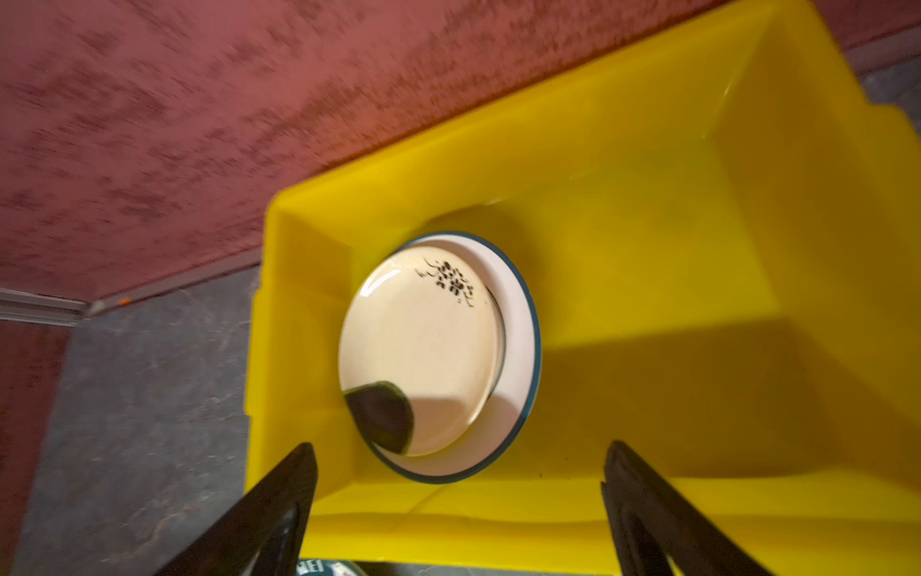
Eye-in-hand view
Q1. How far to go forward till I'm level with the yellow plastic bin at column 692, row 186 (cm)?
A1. 18.7

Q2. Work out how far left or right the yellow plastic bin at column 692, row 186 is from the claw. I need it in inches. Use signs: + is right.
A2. 7.0

